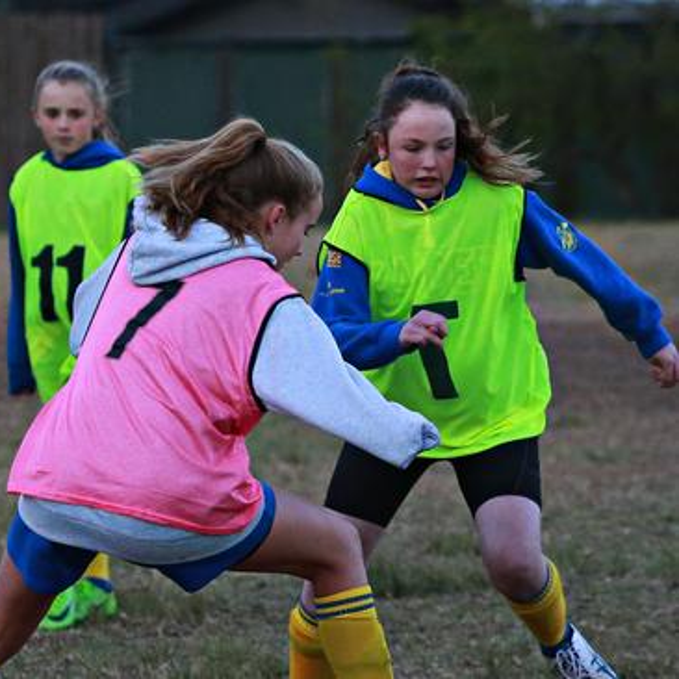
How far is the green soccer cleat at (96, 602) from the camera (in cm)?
1361.7
